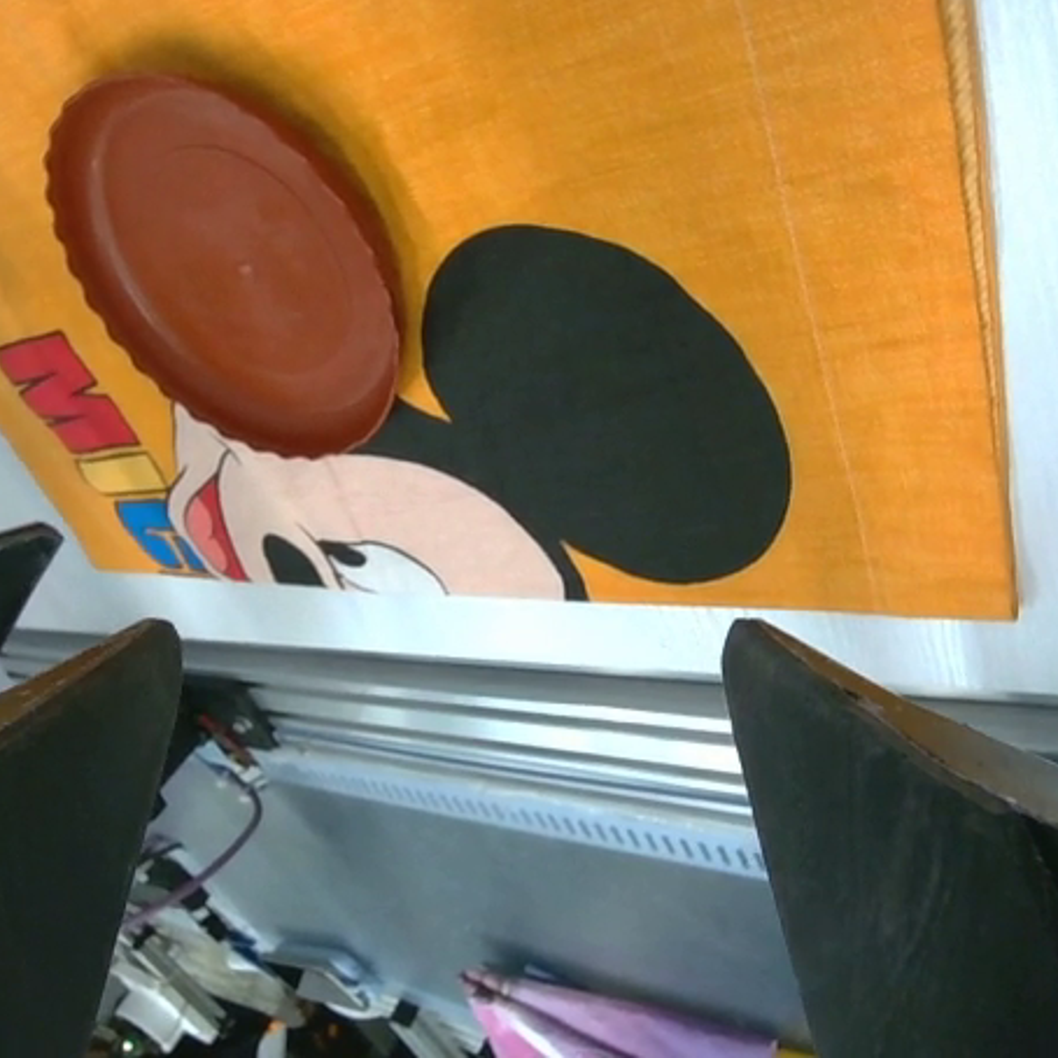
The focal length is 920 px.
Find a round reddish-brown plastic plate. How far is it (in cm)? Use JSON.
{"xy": [227, 252], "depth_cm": 38.3}
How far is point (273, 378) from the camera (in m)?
0.420
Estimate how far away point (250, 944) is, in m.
1.163
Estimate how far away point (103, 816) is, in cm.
11.7
